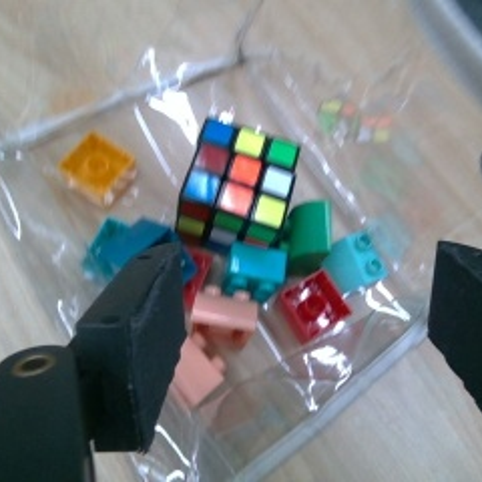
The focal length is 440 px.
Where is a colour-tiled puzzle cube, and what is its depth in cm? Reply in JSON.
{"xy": [239, 177], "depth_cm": 22.9}
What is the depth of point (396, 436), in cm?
25.4
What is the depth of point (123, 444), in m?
0.072
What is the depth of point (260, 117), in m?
0.317
